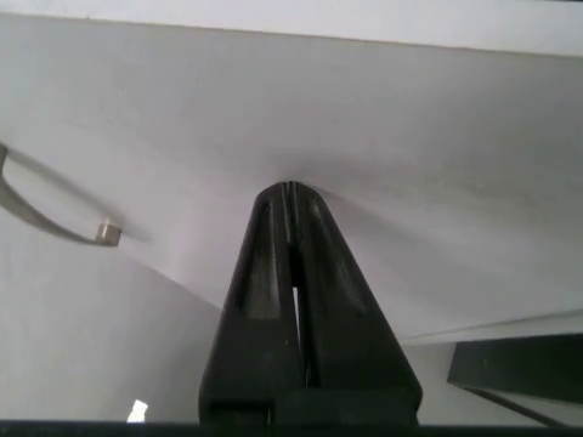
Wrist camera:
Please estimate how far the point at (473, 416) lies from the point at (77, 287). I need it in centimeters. Approximately 90.2 centimeters.
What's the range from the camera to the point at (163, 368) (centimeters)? Approximately 83.6 centimeters.
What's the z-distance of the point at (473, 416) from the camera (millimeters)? Approximately 812 millimeters.
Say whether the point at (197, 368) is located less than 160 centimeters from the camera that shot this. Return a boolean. True
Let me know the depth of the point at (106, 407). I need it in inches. Approximately 32.4 inches.
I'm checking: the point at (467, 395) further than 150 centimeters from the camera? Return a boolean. False
